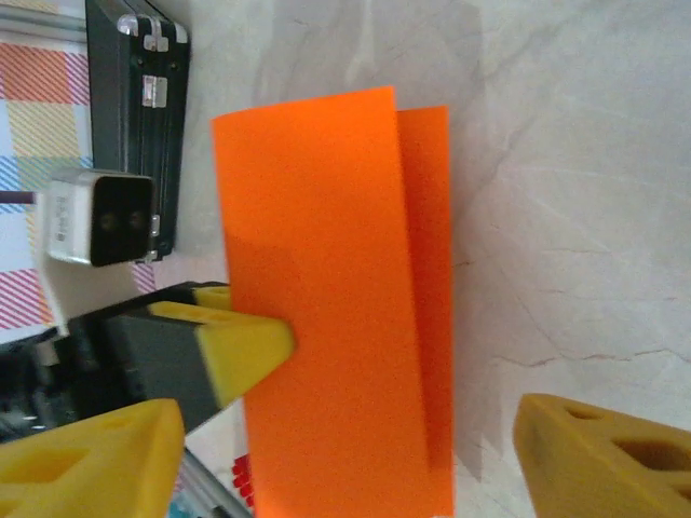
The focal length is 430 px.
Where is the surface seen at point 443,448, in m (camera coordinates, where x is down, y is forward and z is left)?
(0.089, 0.199, -0.049)

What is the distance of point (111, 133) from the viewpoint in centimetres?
48.1

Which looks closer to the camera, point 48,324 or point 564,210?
point 564,210

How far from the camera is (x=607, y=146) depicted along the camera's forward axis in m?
0.145

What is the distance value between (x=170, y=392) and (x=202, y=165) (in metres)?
0.335

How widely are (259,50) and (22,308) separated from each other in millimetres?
579

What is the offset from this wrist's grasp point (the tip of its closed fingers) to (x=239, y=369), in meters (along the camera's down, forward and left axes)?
(0.008, 0.074, 0.041)

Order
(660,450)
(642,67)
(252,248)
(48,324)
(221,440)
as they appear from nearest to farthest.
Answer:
(660,450), (642,67), (252,248), (221,440), (48,324)

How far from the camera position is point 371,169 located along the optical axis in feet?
0.540

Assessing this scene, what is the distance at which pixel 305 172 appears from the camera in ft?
0.565

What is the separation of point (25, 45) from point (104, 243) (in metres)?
0.691

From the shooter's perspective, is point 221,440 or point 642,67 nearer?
point 642,67

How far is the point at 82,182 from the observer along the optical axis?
0.596 feet

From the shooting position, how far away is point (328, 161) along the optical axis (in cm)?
16.8

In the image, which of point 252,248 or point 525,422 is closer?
point 525,422

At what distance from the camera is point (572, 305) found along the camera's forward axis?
6.38 inches

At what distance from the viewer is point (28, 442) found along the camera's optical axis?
0.071 m

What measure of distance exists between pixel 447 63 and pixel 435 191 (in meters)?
0.062

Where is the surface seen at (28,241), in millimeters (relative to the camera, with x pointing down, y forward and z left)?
(-30, 650, 483)

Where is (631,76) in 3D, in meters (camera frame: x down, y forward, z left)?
(-0.060, 0.137, -0.095)

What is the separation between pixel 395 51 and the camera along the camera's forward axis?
0.216m

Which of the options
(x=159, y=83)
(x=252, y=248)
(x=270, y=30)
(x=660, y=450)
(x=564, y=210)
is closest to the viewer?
(x=660, y=450)

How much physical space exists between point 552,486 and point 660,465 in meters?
0.018

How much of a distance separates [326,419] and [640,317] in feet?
0.416

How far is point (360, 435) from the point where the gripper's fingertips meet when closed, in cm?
9.8

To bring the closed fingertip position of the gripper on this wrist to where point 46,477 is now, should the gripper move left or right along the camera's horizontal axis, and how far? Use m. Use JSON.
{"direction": "left", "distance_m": 0.052}

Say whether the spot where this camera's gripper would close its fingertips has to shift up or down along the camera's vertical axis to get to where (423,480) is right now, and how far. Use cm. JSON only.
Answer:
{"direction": "down", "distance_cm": 5.8}
